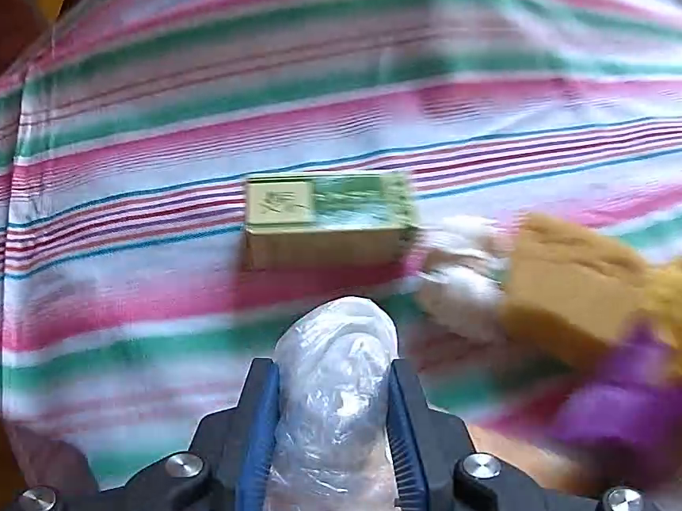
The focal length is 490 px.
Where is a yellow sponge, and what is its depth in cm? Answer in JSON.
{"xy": [568, 297], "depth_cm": 17.8}
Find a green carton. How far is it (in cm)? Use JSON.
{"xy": [330, 218], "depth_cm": 19.4}
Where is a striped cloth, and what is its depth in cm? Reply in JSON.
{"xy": [152, 182], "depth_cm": 23.2}
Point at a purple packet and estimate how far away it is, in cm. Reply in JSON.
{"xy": [627, 408], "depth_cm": 14.5}
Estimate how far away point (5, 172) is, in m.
0.233
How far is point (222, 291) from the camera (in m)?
0.204
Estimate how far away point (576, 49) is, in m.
0.306
